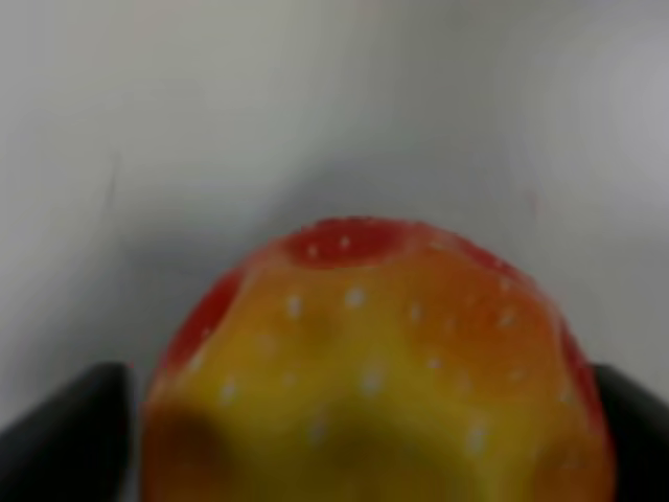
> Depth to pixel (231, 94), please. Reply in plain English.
From where the picture was taken, pixel (231, 94) is about 13.6 centimetres away.
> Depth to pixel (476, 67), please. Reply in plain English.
From where the picture was taken, pixel (476, 67) is about 13.9 centimetres away.
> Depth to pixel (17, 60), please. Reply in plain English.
From where the picture was taken, pixel (17, 60) is about 13.5 centimetres away.
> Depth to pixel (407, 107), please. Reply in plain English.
From where the picture was taken, pixel (407, 107) is about 13.7 centimetres away.
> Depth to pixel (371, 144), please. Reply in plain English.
From where the picture was taken, pixel (371, 144) is about 13.6 centimetres away.
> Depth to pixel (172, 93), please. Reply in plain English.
From where the picture was taken, pixel (172, 93) is about 13.5 centimetres away.
